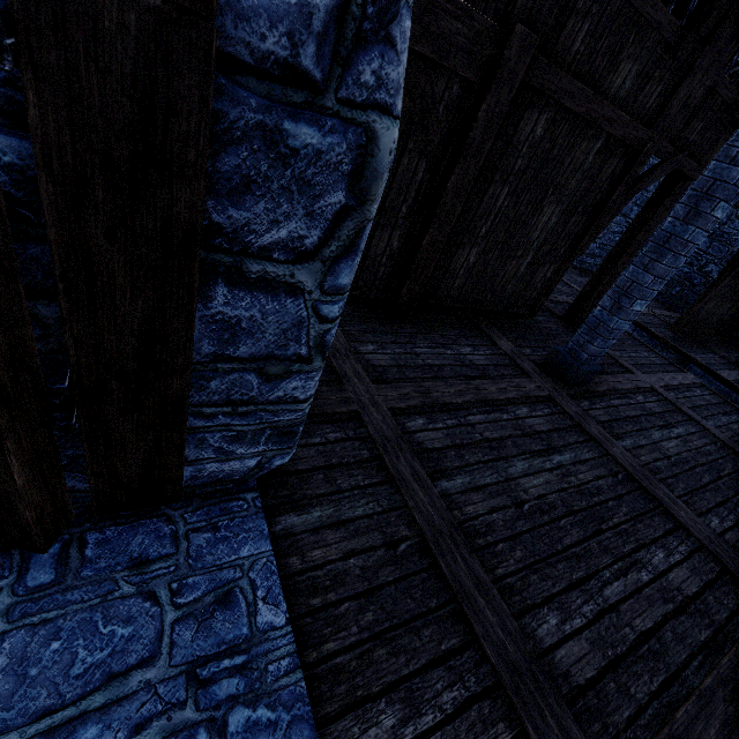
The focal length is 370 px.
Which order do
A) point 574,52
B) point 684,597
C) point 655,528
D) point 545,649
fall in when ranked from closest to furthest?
point 545,649, point 684,597, point 655,528, point 574,52

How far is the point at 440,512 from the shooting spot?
285 cm

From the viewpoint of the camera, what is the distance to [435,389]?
13.6ft

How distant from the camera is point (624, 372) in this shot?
264 inches

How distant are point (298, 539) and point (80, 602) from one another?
1094 millimetres

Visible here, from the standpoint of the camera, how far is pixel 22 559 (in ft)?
5.85

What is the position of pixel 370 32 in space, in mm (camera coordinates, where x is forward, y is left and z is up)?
(1127, -2, 1027)

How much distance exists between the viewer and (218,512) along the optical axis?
2273mm

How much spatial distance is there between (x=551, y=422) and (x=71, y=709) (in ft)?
15.2

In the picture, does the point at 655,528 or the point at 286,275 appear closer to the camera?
the point at 286,275

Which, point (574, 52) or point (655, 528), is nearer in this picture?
point (655, 528)

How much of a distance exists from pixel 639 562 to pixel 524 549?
117cm

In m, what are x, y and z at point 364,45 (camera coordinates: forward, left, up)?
(1.14, 0.02, 1.00)

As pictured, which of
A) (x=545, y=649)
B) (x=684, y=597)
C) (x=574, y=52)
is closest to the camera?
(x=545, y=649)

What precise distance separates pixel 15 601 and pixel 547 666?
2.85 m

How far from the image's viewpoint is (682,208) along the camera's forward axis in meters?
4.23

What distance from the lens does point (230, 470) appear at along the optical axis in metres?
2.25

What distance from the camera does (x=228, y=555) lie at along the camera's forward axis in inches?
82.7

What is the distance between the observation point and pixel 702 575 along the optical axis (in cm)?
332

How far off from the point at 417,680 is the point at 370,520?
3.01ft

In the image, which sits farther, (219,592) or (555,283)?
(555,283)

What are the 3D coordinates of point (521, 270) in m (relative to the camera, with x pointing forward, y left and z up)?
(5.86, -2.41, 1.57)

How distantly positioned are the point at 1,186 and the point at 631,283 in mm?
5712
